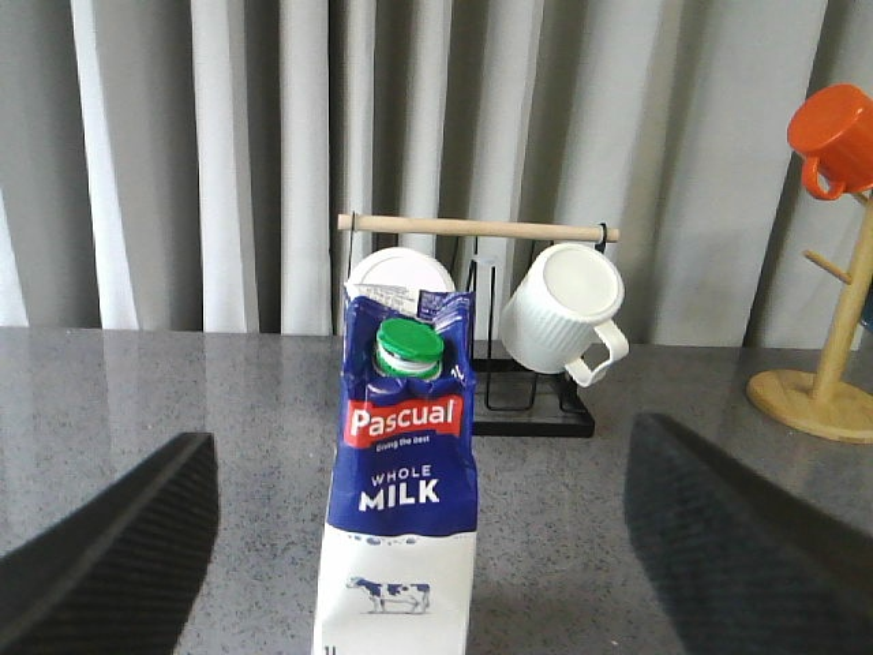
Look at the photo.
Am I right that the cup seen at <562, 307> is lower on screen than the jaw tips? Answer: nope
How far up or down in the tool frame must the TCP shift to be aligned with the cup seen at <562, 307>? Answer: down: 116 millimetres
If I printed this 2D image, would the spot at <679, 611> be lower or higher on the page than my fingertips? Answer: lower
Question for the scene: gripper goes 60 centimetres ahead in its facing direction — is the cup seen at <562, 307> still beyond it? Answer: nope
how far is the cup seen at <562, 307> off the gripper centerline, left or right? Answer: right: 103 millimetres
